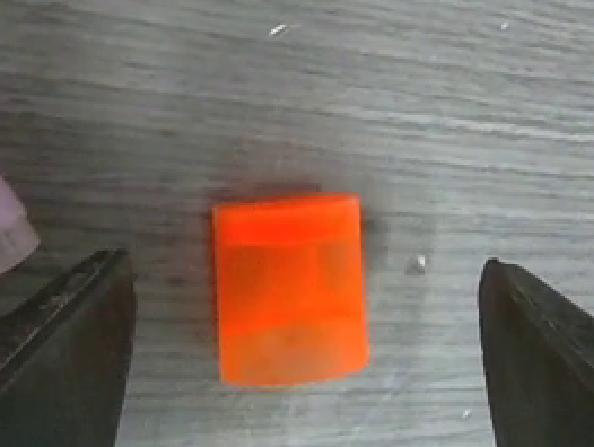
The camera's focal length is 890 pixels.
Operator: depth of the surface at (450, 231)
Robot: It's 17.7 cm away.
Operator: depth of the surface at (357, 443)
Robot: It's 17.8 cm away.
Operator: depth of the surface at (407, 211)
Robot: It's 17.3 cm away.
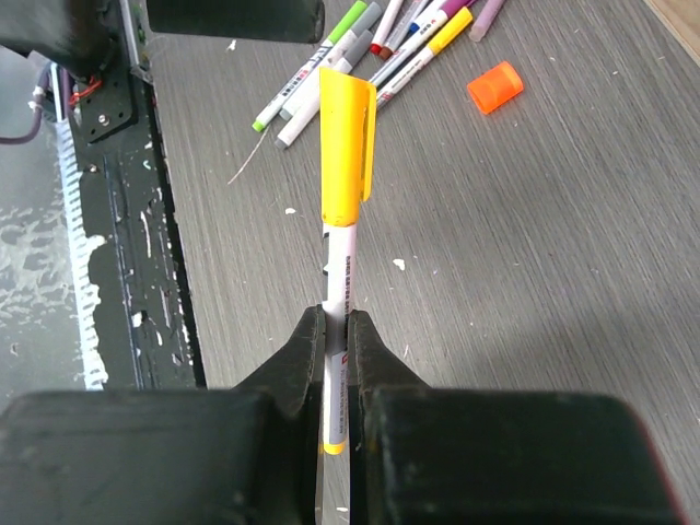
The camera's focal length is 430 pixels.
Operator: depth of the surface at (325, 200)
Robot: It's 12.3 cm away.
Operator: depth of the surface at (476, 281)
Robot: It's 30.3 cm away.
Operator: depth of the surface at (63, 307)
Robot: It's 44.0 cm away.
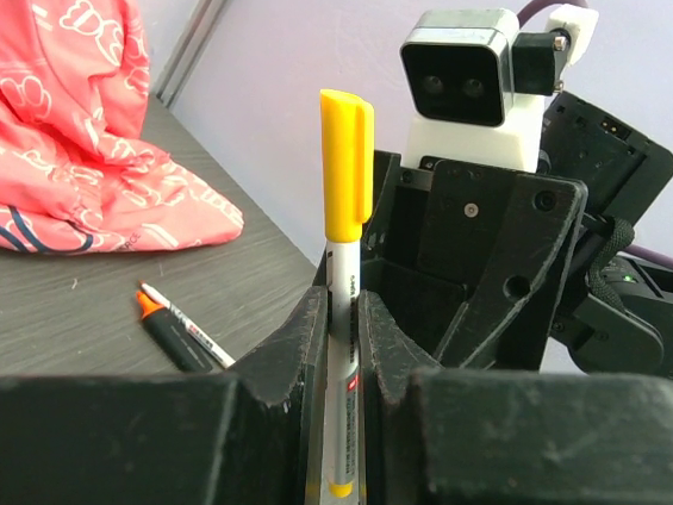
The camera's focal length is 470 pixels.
Operator: depth of the surface at (17, 154)
Robot: It's 38.4 cm away.
Operator: depth of the surface at (149, 273)
Robot: It's 47.2 cm away.
Operator: depth of the surface at (33, 349)
Robot: It's 34.8 cm away.
